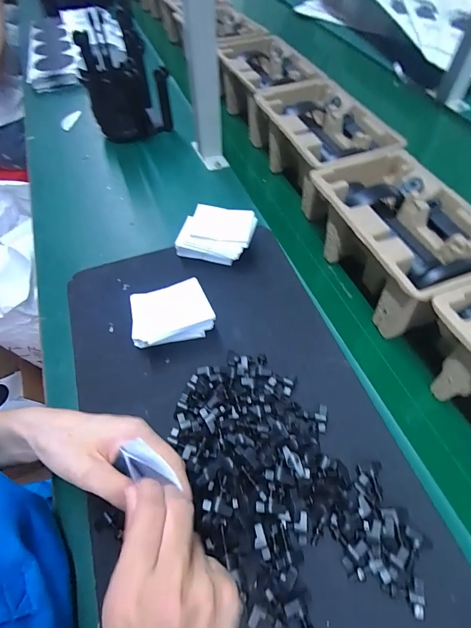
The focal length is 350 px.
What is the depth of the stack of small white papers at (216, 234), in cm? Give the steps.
Edges: (182, 227), (251, 240)
True size ≈ 9.9 cm
Size in the image = sqrt((251 - 182)^2 + (240 - 227)^2) = 70 px
Depth = focal length * true size / size in the image = 350 * 9.9 / 70 = 49.5 cm
